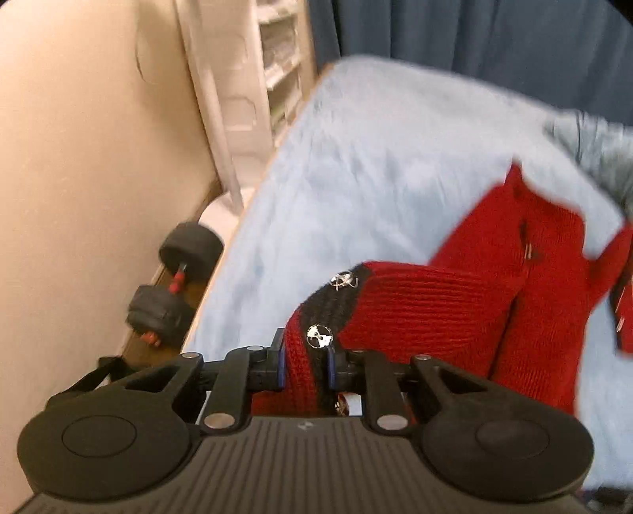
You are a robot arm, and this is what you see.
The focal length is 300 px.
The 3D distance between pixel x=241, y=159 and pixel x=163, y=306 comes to 67 cm.
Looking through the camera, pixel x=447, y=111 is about 71 cm away.
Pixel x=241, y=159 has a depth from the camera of 108 cm.
